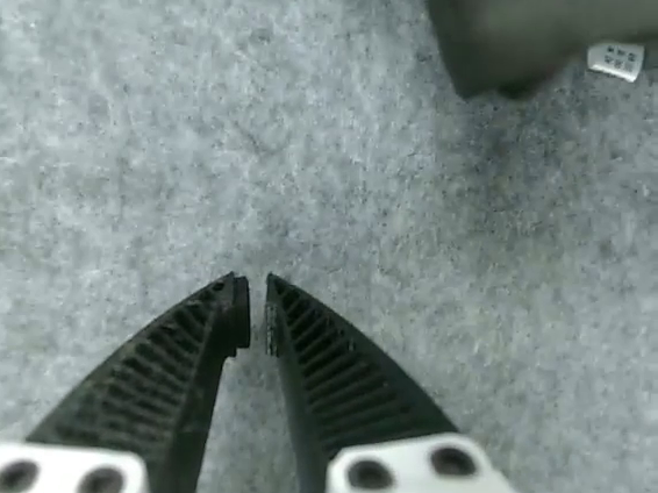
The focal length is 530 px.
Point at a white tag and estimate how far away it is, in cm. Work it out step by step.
Pixel: (617, 62)
Edge pixels: (586, 60), (643, 63)
Span in pixels = sqrt((643 - 586)^2 + (63 - 60)^2) = 57 px
Physical span ≈ 1.6 cm
Distance = focal length * physical span / span in pixels = 530 * 1.6 / 57 = 14.9 cm
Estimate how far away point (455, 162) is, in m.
0.15
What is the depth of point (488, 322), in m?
0.15
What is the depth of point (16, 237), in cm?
12.9
